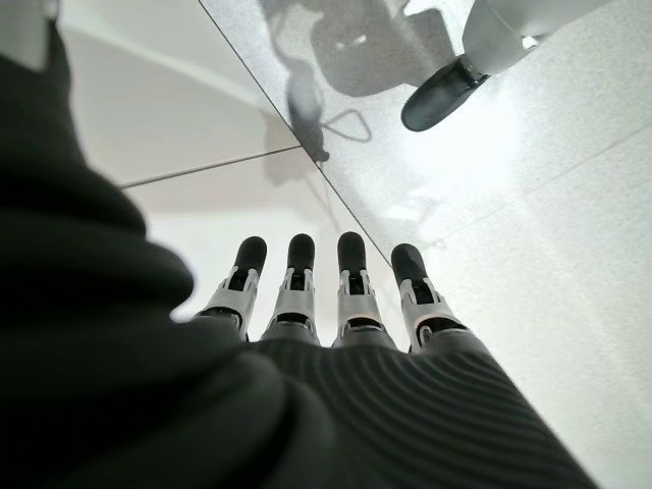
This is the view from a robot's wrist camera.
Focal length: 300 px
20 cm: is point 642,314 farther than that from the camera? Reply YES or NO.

YES

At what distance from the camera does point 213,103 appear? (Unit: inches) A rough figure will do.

13 in

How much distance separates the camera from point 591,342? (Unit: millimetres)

542 mm

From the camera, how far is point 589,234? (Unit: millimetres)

493 mm

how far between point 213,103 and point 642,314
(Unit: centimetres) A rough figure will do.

76 cm

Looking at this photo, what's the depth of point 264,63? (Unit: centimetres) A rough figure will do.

54 cm

